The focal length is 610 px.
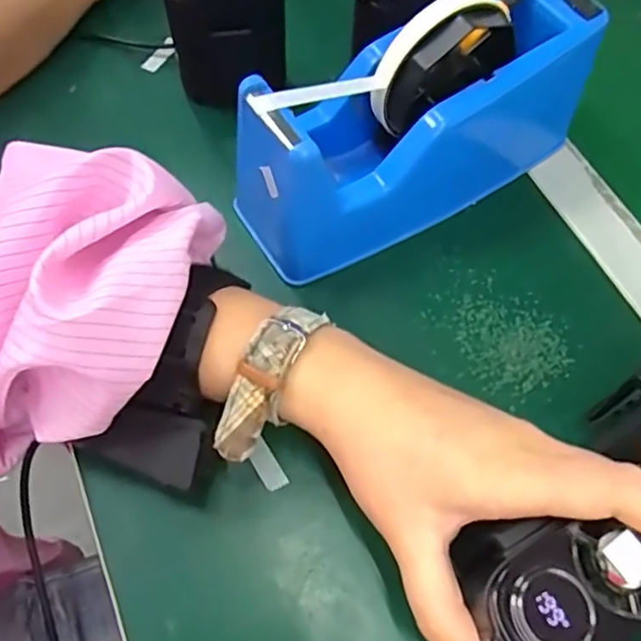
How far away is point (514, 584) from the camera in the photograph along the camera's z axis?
0.653 ft

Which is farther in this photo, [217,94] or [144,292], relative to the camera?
[217,94]

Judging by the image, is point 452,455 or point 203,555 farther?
point 203,555

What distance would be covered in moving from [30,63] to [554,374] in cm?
37.3

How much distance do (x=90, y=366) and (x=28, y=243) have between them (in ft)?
0.188

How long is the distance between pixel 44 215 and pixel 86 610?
27.8 cm

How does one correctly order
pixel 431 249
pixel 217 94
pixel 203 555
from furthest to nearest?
pixel 217 94
pixel 431 249
pixel 203 555

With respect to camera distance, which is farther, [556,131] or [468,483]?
[556,131]

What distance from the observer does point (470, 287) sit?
34.1 centimetres

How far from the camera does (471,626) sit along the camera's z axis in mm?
211

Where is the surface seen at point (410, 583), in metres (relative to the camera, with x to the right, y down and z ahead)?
(0.032, 0.093, 0.219)

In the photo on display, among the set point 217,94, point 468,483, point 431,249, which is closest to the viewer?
point 468,483

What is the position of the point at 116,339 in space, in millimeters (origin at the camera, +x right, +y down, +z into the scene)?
(-75, 7, 227)

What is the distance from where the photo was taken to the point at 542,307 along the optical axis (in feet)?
1.104

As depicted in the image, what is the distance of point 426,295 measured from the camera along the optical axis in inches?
13.26

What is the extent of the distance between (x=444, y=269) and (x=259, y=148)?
0.125m

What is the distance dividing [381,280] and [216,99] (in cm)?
16.3

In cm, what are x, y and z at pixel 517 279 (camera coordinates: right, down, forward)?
(11.2, -2.3, 34.5)

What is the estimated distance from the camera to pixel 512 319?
0.333 m

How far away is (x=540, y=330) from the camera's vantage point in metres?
0.330

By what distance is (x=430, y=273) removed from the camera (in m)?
0.343

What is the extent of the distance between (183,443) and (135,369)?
4.3 cm

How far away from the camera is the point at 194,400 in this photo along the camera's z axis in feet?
0.880
